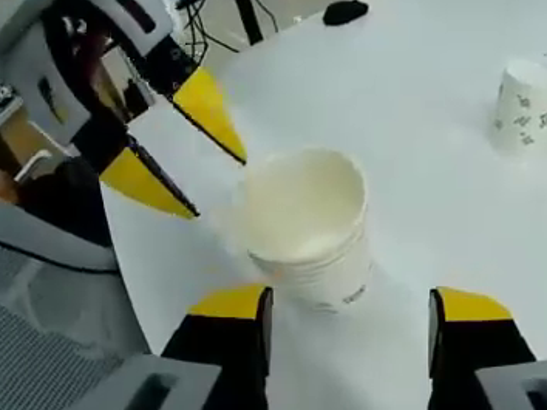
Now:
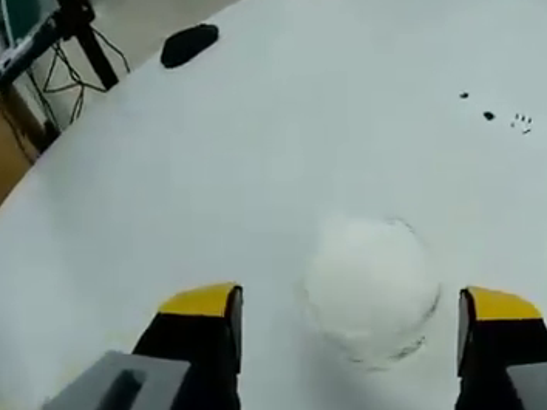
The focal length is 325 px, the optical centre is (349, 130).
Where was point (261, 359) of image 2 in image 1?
[458, 160]
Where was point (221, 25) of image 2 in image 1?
[368, 3]
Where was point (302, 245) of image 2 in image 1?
[471, 109]
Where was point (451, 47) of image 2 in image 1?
[536, 32]
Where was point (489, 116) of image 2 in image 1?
out of view
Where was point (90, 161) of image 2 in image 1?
[274, 75]
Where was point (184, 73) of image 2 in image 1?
[347, 30]
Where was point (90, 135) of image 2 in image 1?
[264, 62]
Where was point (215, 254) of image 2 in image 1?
[416, 114]
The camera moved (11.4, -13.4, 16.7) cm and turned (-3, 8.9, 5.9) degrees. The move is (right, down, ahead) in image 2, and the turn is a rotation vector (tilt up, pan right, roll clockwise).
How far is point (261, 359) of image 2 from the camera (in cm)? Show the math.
Match in image 1: (458, 160)
Lens distortion: too large to triangulate
Depth by eye: about 15.5 cm
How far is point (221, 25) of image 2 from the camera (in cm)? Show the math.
Match in image 1: (368, 3)
Lens distortion: too large to triangulate
Depth by eye: about 50.6 cm
